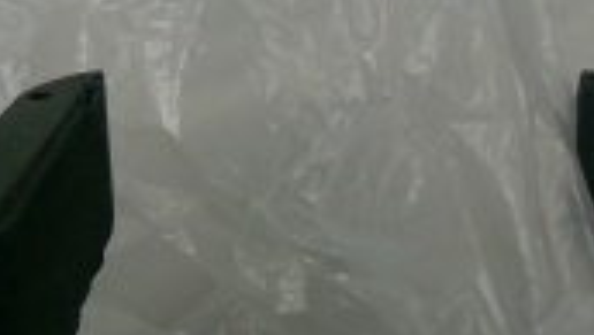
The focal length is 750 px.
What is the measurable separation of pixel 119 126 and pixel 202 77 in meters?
0.02

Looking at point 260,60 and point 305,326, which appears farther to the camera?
point 260,60

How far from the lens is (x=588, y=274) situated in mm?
116

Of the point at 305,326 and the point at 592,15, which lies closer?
the point at 305,326

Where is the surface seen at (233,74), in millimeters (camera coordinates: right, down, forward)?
(-13, -19, 148)

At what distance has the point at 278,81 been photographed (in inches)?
5.71

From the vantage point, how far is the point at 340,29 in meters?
0.15

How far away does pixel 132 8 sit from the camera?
152mm

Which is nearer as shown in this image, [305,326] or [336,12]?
[305,326]

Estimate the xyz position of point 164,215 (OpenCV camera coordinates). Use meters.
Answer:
(-0.023, 0.008, 0.131)

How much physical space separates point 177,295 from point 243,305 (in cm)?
1.1

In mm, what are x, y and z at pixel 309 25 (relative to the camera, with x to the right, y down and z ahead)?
(2, -29, 151)

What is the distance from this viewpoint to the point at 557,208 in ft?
0.40

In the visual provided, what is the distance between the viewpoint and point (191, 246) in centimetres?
12.9

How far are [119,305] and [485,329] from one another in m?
0.06

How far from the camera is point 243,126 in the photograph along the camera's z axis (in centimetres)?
13.6

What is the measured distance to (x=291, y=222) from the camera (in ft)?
0.42

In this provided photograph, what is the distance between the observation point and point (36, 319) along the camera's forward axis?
78 mm

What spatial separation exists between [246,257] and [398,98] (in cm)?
4.0

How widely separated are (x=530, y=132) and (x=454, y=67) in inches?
0.84

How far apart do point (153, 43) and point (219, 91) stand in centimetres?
1.8
